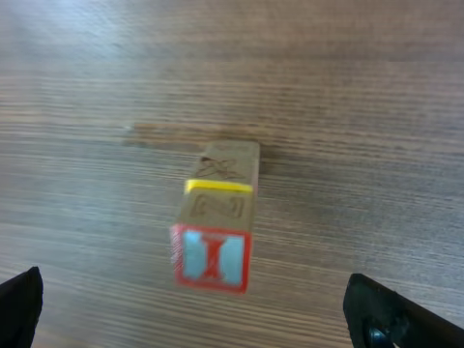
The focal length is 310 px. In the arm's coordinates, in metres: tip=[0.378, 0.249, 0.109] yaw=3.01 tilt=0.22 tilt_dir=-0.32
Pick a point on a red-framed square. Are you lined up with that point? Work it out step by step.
Red-framed square: at (178, 230)
Going straight down, the gripper lands at: (207, 241)
Offset right in the picture ~ -0.011 m
Offset up in the picture ~ 0.003 m
Picture right, in the arm's axes = (cos(yaw), sin(yaw)) = (cos(3.01), sin(3.01)) = (-0.991, 0.131)
Picture up, in the arm's axes = (-sin(yaw), cos(yaw)) = (-0.131, -0.991)
Move = offset right * picture right + offset up * picture up = -0.011 * (-0.991, 0.131) + 0.003 * (-0.131, -0.991) = (0.011, -0.004) m
New position = tip + move = (0.378, 0.249) + (0.011, -0.004) = (0.389, 0.245) m
Length of the move = sqrt(0.011**2 + (-0.004)**2) = 0.012 m
Lined up (within 0.02 m)? 0.012 < 0.02, so yes
